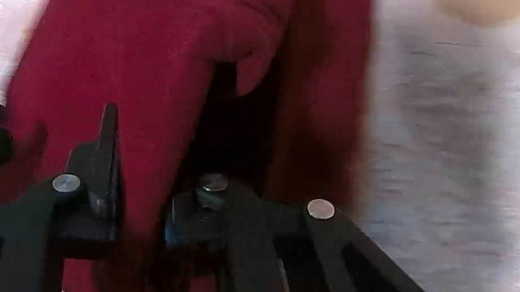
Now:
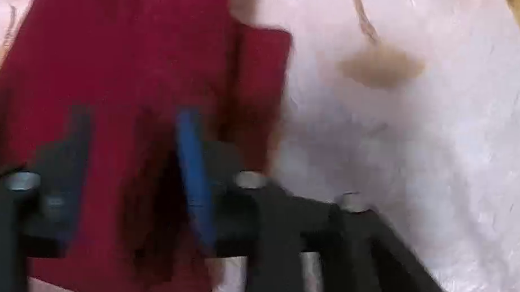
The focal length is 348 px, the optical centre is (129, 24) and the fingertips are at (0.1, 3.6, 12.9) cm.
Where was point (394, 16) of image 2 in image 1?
out of view
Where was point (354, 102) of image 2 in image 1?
[457, 44]
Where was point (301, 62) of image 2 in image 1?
out of view
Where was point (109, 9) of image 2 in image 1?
out of view
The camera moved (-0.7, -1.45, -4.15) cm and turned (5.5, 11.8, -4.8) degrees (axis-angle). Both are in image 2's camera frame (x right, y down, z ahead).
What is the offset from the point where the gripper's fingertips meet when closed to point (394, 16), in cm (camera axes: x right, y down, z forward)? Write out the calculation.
Same point in image 1: out of view, so can't triangulate
Depth by eye ~ 22.3 cm
Right of the camera ~ 21.7 cm
Down from the camera ~ -0.7 cm
Offset = (right, down, depth) - fingertips = (21.7, -0.7, 22.3) - (0.1, 3.6, 12.9) = (21.6, -4.3, 9.4) cm
Would closing now pinch that exact spot? no
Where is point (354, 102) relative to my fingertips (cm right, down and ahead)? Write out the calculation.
Same point in image 1: (457, 44)
Lens distortion: too large to triangulate
Depth by eye ~ 19.2 cm
Right of the camera ~ 15.0 cm
Down from the camera ~ 5.2 cm
Offset = (right, down, depth) - fingertips = (15.0, 5.2, 19.2) - (0.1, 3.6, 12.9) = (14.9, 1.6, 6.3) cm
Would closing now pinch that exact spot? no
